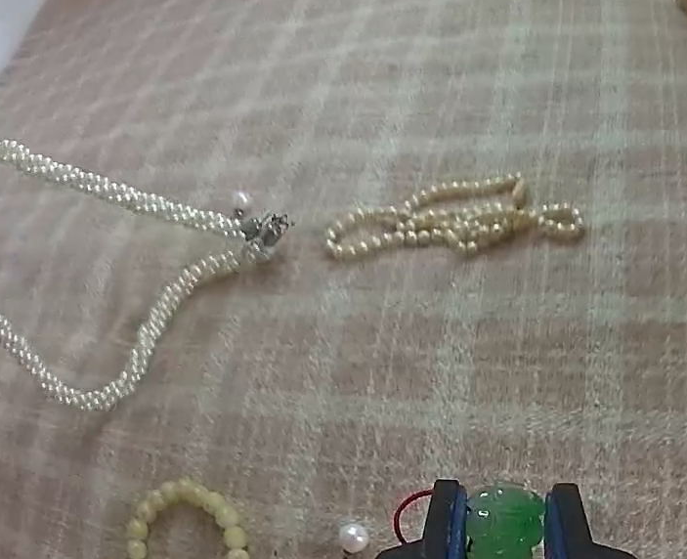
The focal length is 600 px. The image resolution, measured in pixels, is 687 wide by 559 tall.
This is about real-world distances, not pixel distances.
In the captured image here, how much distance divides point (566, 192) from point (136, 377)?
19.0cm

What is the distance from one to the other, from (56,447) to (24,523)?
39mm

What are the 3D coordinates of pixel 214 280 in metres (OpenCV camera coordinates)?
(-0.056, 0.000, 0.256)

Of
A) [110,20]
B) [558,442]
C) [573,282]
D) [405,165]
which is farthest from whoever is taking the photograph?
[110,20]

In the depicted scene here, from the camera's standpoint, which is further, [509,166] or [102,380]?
[102,380]

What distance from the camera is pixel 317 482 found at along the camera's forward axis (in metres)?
0.19

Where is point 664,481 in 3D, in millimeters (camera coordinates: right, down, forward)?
(91, 58, 148)

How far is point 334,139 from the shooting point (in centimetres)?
27.6

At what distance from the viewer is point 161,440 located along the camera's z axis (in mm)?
224

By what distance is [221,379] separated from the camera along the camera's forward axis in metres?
0.23

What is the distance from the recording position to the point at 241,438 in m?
0.21

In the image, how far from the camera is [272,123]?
30.2 cm

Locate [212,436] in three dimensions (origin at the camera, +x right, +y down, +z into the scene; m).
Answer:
(-0.050, 0.056, 0.215)

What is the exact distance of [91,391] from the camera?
0.831ft

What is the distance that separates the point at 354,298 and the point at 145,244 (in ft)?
0.41

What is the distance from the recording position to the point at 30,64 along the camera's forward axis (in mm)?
525

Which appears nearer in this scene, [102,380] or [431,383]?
[431,383]

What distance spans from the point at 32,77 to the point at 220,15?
22.8 centimetres

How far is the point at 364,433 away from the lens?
19.2 centimetres

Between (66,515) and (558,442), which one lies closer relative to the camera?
(558,442)

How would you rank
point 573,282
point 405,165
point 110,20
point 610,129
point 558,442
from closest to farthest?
point 558,442 → point 573,282 → point 610,129 → point 405,165 → point 110,20

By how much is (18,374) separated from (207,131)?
16.2 centimetres

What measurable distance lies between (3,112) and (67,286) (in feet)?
0.99
